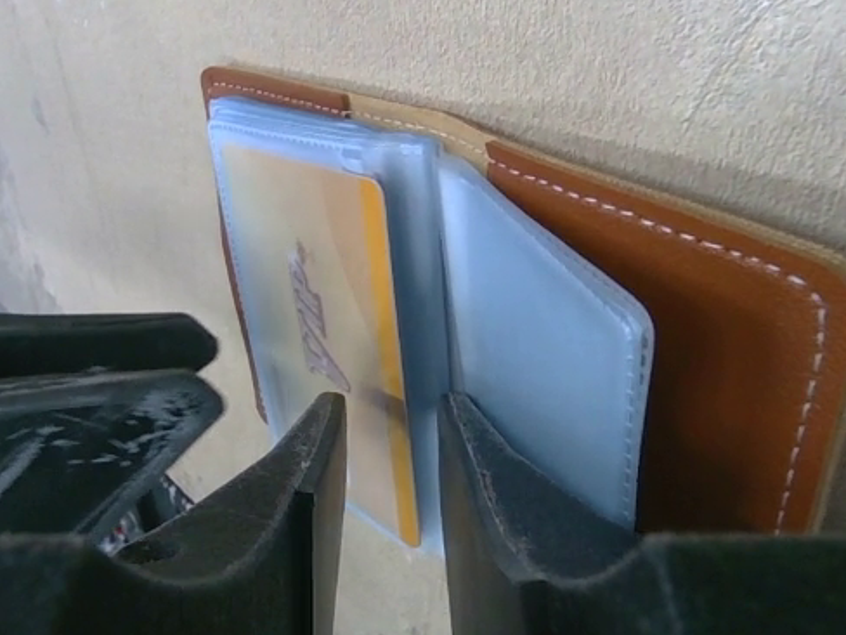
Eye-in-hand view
gold card position in the image = (318, 299)
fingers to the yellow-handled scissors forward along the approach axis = Not found.
